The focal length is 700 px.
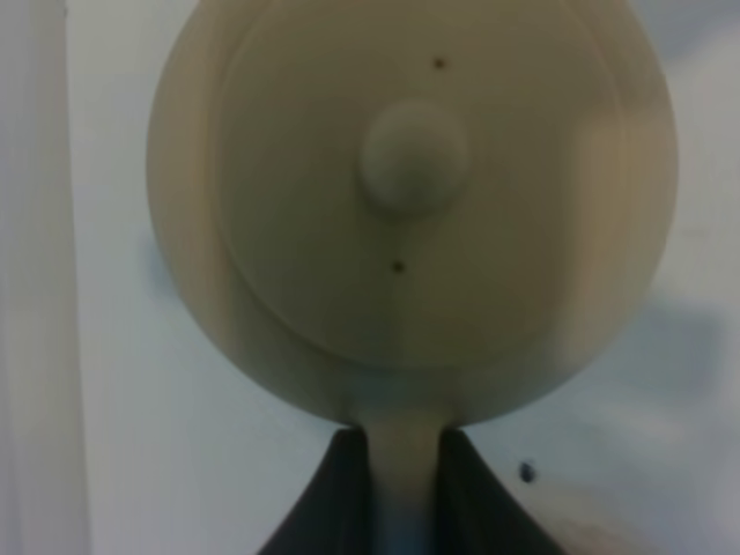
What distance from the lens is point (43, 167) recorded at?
0.305 m

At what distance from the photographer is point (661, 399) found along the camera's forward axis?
0.212 metres

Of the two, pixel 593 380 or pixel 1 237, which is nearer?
pixel 593 380

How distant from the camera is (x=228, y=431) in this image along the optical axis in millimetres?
297

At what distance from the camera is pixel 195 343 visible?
29.3 cm

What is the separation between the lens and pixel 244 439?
29.4 cm

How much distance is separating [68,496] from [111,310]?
0.371ft

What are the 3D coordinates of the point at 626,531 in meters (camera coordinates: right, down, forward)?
(0.078, 0.078, 0.223)

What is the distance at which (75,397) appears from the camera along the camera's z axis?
33.4 cm

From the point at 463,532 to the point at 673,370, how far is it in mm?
142

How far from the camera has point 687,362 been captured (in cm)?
20.6

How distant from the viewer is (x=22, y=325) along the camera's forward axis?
33.4 cm

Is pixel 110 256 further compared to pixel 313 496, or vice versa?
pixel 110 256

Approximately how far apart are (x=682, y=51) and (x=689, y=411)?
10.3 cm

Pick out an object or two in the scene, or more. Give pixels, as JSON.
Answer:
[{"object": "teapot", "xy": [412, 156]}]

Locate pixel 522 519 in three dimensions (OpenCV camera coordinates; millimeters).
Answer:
(18, 30, 89)

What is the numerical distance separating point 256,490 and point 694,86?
0.224 meters

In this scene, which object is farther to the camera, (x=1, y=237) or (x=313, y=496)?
(x=1, y=237)
